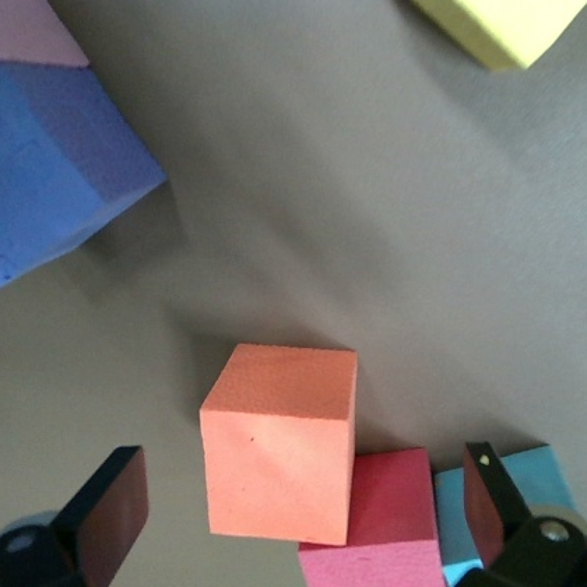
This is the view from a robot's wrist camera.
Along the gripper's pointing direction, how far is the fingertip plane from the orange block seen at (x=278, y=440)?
4.8 centimeters

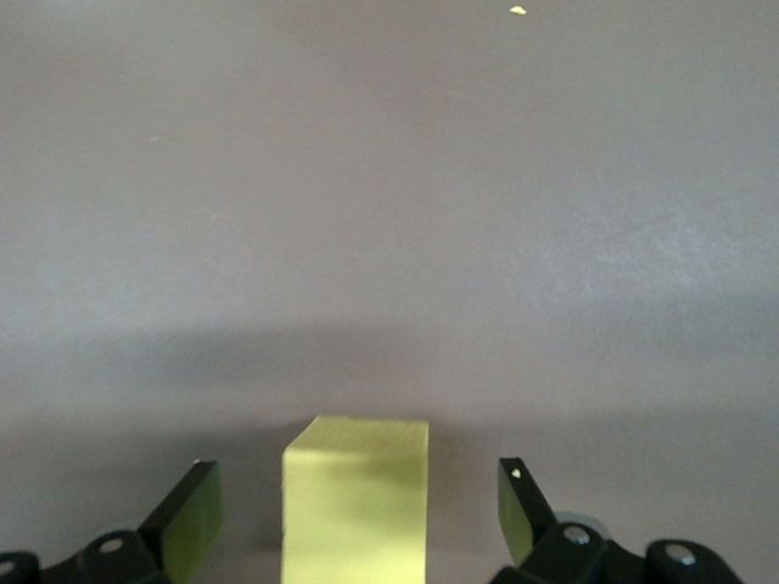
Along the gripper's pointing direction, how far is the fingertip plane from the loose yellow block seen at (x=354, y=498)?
2.5 centimeters

